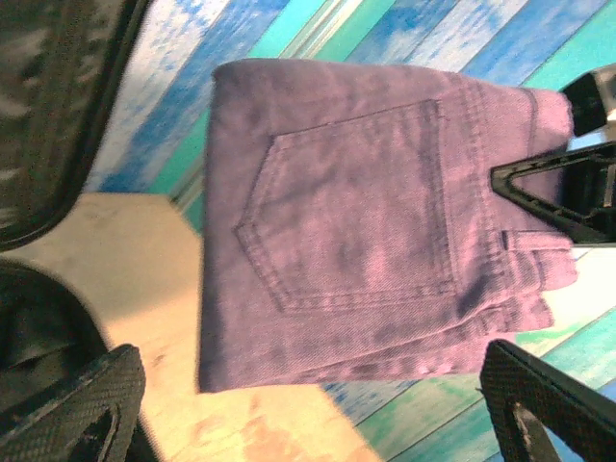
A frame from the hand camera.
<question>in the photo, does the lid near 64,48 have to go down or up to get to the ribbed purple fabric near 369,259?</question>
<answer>down</answer>
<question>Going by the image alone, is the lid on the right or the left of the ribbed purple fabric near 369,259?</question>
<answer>left</answer>
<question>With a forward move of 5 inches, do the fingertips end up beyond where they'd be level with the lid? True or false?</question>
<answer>false</answer>
